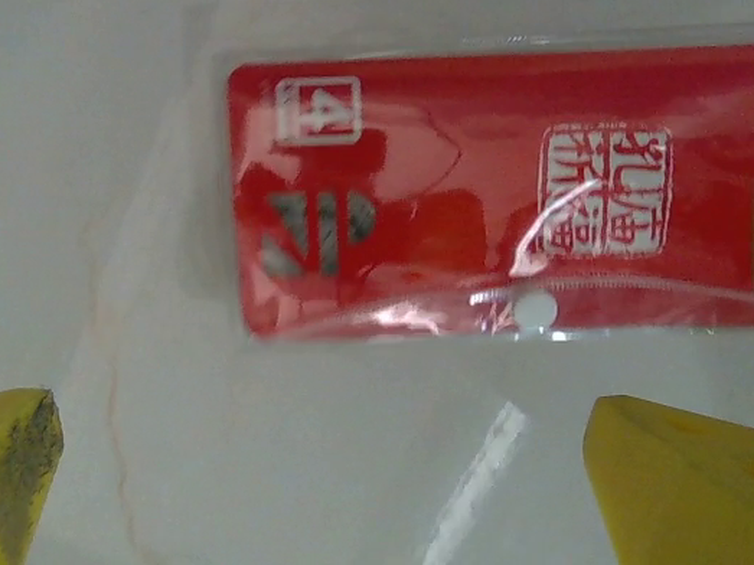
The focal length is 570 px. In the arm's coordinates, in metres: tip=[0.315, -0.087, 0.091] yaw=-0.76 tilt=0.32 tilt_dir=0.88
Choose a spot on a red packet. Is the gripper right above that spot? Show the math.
Red packet: at (506, 192)
Going straight down, the gripper lands at: (328, 303)
Offset right in the image ≈ 0.048 m
Offset up in the image ≈ 0.032 m
Image right, in the arm's axes = (cos(yaw), sin(yaw)) = (cos(-0.76), sin(-0.76)) = (0.725, -0.689)
Image up, in the arm's axes = (-sin(yaw), cos(yaw)) = (0.689, 0.725)
Move = offset right × image right + offset up × image up = 0.048 × (0.725, -0.689) + 0.032 × (0.689, 0.725) = (0.057, -0.010) m
Goal = tip + move = (0.315, -0.087) + (0.057, -0.010) = (0.372, -0.097) m
Length of the move = √(0.057² + (-0.010)²) = 0.058 m
Lined up (within 0.02 m)? 0.058 ≥ 0.02, so no
